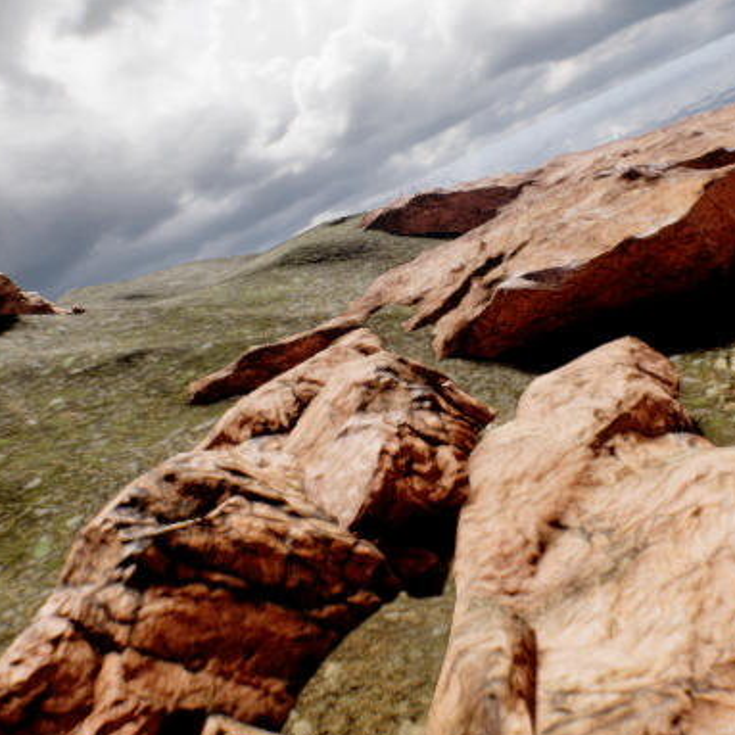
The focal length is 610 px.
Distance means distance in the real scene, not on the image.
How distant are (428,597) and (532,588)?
462 centimetres

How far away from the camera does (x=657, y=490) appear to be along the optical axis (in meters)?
27.1

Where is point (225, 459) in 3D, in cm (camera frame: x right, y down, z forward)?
(-769, 477, 3449)

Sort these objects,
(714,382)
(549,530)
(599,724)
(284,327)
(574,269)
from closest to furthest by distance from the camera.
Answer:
(599,724) < (549,530) < (714,382) < (574,269) < (284,327)

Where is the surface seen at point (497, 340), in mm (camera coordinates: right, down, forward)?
(10765, -2448, 50522)

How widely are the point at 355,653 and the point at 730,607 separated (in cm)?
1411

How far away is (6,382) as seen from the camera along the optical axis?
60942mm

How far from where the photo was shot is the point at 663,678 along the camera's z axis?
20292mm

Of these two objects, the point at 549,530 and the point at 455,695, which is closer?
the point at 455,695

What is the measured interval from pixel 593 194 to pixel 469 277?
24454mm

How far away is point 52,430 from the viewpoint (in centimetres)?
5247

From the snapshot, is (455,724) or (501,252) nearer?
(455,724)

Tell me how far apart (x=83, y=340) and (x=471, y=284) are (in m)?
44.4

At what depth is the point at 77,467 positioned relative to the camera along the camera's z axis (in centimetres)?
4547

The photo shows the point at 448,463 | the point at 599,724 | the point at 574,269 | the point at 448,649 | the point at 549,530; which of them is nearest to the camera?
the point at 599,724

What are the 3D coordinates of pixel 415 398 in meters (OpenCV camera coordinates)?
(2.92, 1.65, 37.69)

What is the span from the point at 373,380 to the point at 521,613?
16.6 meters

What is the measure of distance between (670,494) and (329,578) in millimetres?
14982

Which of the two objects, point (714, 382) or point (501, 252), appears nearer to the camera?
point (714, 382)

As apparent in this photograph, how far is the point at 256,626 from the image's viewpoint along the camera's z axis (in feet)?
87.4

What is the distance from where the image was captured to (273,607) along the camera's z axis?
89.7ft

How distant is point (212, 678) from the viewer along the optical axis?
2482 centimetres

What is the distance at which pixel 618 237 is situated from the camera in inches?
1931
